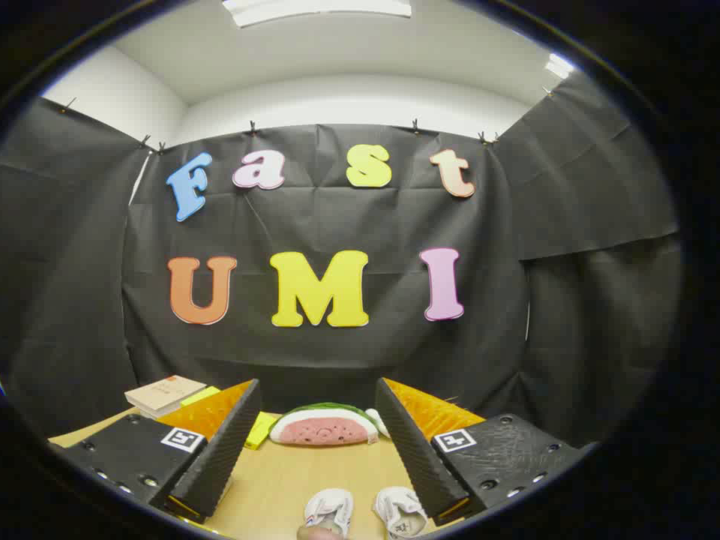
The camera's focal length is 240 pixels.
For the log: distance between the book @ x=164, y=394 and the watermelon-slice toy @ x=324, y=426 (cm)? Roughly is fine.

Looks like 53 centimetres.

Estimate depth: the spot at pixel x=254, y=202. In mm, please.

Roughly 886 millimetres.

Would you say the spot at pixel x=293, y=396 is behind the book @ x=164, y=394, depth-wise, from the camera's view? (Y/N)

Y.

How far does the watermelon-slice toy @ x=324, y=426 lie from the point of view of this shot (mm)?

Around 493 millimetres.

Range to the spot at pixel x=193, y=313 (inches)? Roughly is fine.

That's 31 inches.

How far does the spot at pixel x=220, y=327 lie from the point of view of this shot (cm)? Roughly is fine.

I'd say 80 centimetres.

